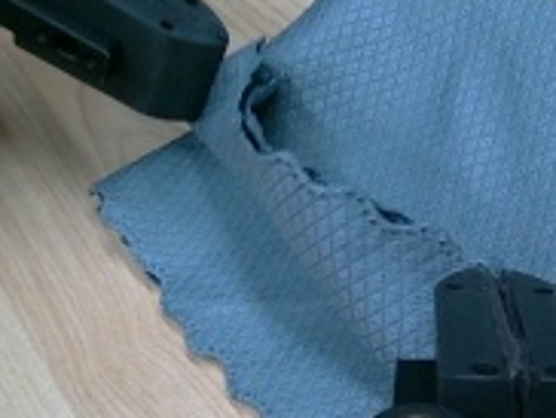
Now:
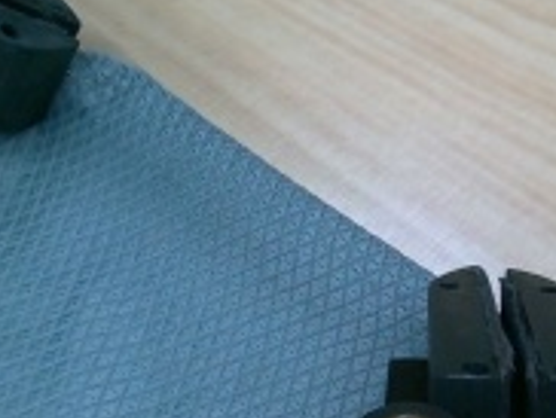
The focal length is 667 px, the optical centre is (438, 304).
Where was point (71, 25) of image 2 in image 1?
moved
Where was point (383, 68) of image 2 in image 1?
out of view
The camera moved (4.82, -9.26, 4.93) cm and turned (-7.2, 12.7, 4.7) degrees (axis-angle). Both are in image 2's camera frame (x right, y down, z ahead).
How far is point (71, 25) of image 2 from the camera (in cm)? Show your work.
Match in image 1: it moved, so can't triangulate
Depth by eye ≈ 12.8 cm
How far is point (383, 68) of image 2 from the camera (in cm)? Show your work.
Match in image 1: out of view, so can't triangulate
Depth by eye ≈ 14.7 cm
